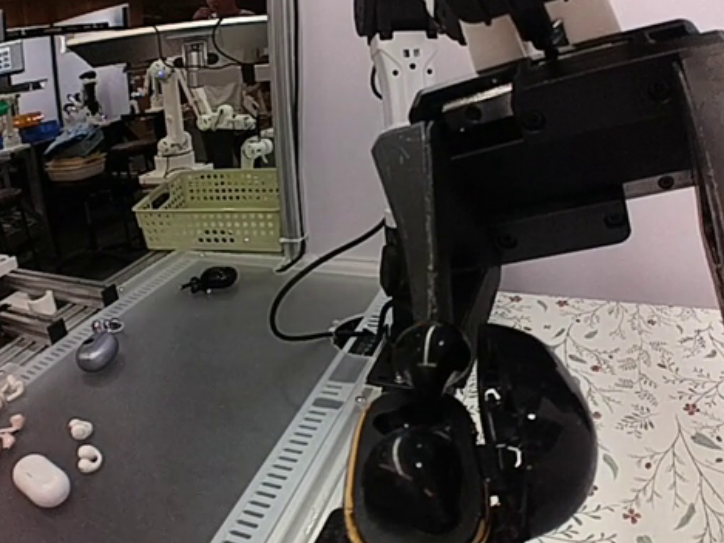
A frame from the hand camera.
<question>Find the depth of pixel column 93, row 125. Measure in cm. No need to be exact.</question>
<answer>284 cm</answer>
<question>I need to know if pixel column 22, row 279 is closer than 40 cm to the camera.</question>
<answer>no</answer>
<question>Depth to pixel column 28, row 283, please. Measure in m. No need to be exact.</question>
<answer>0.78 m</answer>
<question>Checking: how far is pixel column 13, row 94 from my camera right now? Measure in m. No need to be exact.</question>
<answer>2.74 m</answer>
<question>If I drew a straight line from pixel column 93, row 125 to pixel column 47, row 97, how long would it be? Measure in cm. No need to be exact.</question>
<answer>78 cm</answer>
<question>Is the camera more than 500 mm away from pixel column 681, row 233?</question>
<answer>yes</answer>
